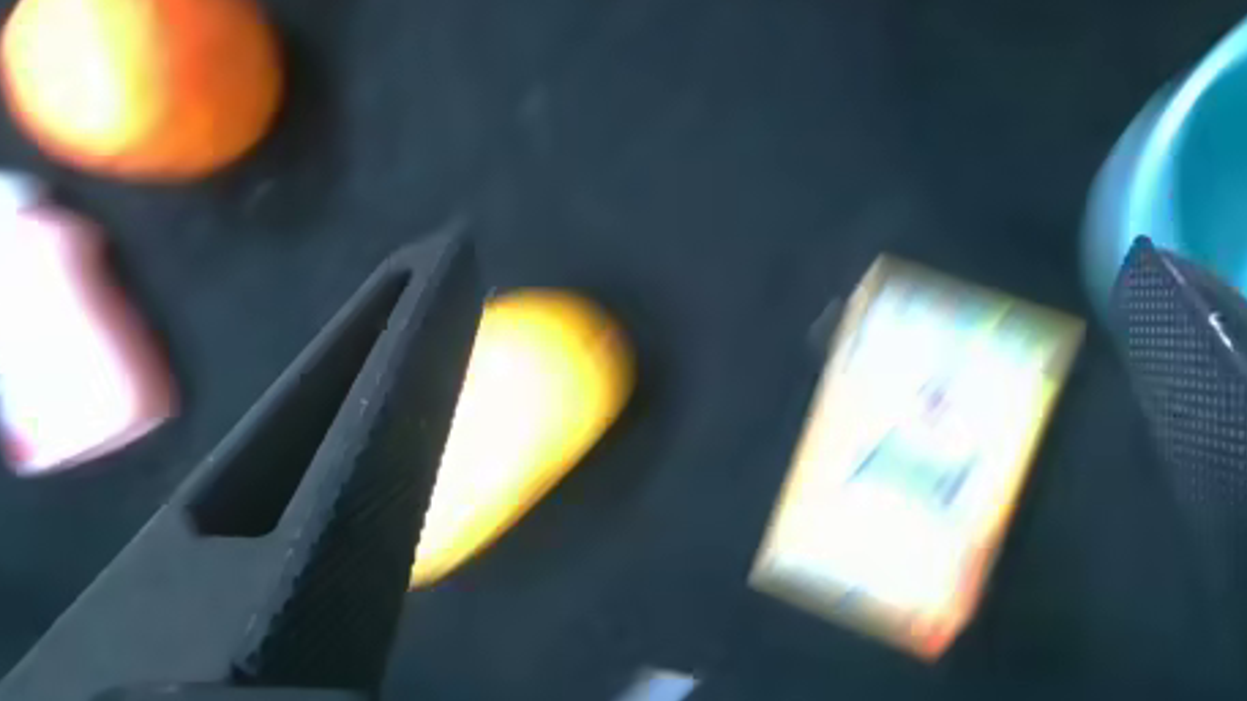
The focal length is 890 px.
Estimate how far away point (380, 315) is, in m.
0.106
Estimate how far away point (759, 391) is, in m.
0.287
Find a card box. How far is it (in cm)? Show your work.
Location: (923, 456)
Opposite edges: (809, 415), (1020, 496)
Size in pixels = √((1020 - 809)² + (496 - 415)²) = 226 px
Physical size ≈ 6.5 cm
Distance from the camera = focal length × physical size / size in pixels = 890 × 6.5 / 226 = 25.6 cm
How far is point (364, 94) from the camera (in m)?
0.316
